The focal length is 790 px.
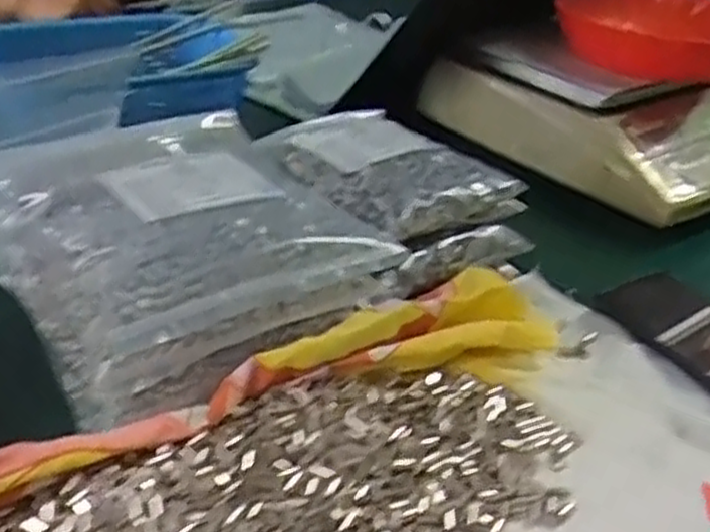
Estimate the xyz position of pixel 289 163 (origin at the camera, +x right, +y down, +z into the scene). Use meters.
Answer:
(-0.048, -0.075, 0.579)

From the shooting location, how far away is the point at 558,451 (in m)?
0.47

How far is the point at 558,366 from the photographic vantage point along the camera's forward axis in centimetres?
54.1

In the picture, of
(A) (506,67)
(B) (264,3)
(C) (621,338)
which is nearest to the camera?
(C) (621,338)

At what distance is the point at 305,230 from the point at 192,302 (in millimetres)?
97

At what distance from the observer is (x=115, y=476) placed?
1.323 feet

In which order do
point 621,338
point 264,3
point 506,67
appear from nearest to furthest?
point 621,338 → point 506,67 → point 264,3

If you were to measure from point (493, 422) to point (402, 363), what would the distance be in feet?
0.22

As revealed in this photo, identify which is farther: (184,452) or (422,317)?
(422,317)

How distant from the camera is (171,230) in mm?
436

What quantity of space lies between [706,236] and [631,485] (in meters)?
0.40

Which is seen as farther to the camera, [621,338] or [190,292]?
[621,338]

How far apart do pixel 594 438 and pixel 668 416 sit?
0.05 m

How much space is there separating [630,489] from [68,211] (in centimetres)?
36.3

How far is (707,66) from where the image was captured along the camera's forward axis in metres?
0.78

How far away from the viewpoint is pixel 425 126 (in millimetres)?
890

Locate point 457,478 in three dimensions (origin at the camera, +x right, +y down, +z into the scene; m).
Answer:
(0.055, 0.115, 0.431)

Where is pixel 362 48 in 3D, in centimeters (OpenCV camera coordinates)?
(0.8, -26.7, 97.4)

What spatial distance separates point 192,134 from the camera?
0.58 meters

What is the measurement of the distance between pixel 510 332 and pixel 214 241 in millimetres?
209

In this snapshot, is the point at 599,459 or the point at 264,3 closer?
the point at 599,459

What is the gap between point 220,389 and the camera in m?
0.45

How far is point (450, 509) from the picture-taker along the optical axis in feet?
1.36
